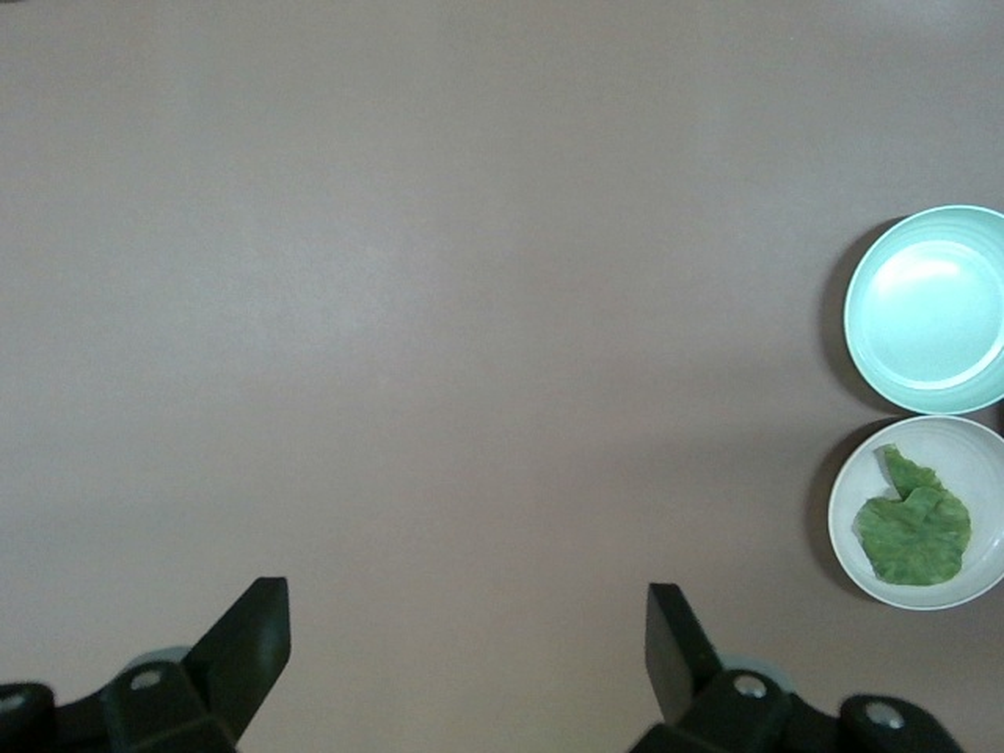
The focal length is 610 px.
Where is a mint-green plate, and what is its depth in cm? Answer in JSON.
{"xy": [926, 294], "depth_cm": 58.7}
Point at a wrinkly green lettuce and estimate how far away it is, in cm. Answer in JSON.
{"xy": [915, 537], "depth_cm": 59.7}
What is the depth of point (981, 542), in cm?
60.7
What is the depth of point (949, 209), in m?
0.56
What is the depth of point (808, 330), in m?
0.60
